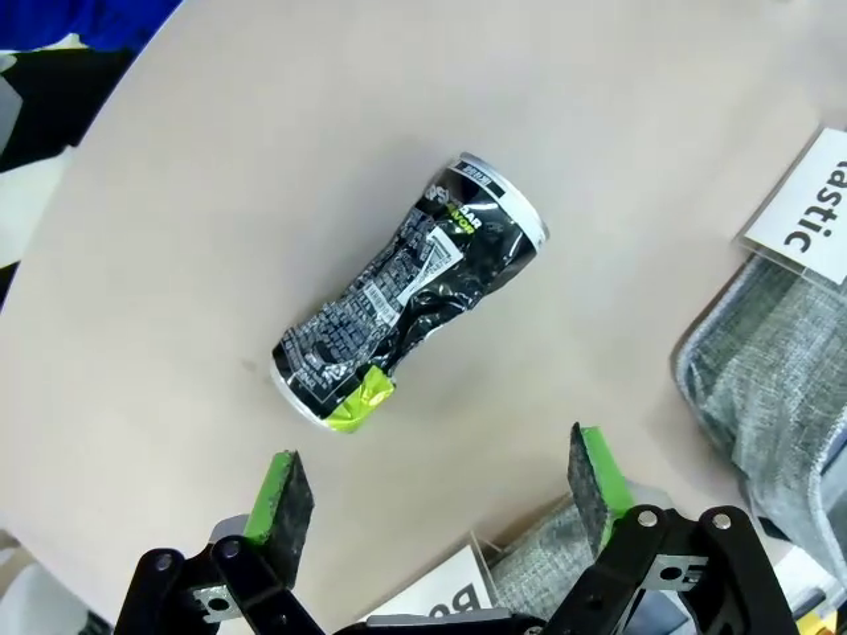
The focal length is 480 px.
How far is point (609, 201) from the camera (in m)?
0.233
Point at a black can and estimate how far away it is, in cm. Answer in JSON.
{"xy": [410, 293], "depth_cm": 19.6}
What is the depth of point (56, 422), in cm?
26.0
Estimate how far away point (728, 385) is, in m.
0.212
